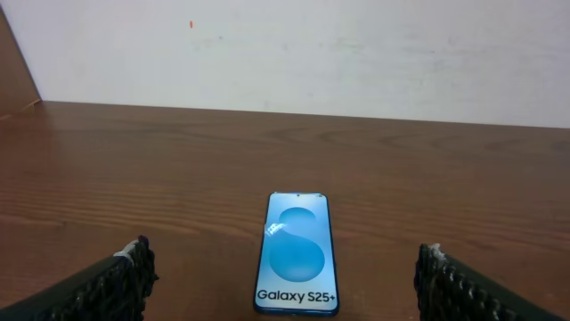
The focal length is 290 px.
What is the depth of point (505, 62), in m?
0.549
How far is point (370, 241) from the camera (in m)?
0.321
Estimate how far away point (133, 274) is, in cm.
8.8
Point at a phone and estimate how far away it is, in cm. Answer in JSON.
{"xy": [296, 281], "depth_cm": 26.5}
